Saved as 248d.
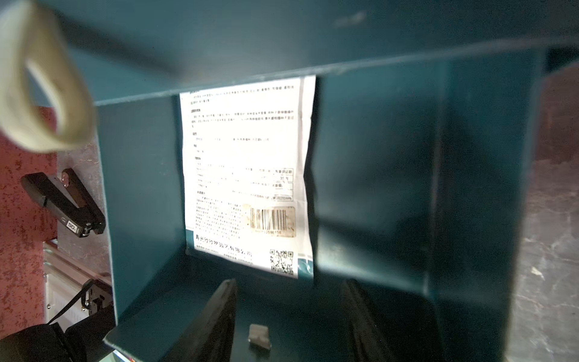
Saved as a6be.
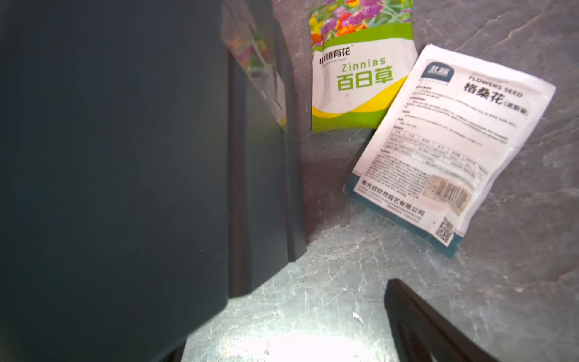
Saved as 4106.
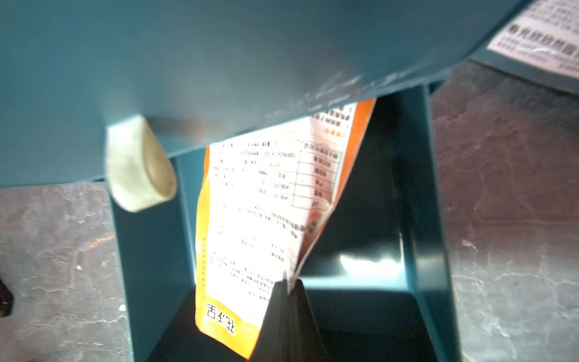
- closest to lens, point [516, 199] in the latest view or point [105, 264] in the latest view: Point [516, 199] in the latest view
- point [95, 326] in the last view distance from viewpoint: 9.6 inches
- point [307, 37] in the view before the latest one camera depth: 10.4 inches
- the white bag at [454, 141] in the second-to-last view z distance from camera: 7.2 inches
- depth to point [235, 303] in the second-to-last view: 8.7 inches
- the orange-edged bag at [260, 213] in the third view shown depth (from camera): 4.0 inches
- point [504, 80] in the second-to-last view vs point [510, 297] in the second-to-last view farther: Point [504, 80] in the second-to-last view
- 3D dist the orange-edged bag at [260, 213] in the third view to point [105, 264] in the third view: 9.8 inches
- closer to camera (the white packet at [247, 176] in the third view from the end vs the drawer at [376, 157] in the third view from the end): The drawer
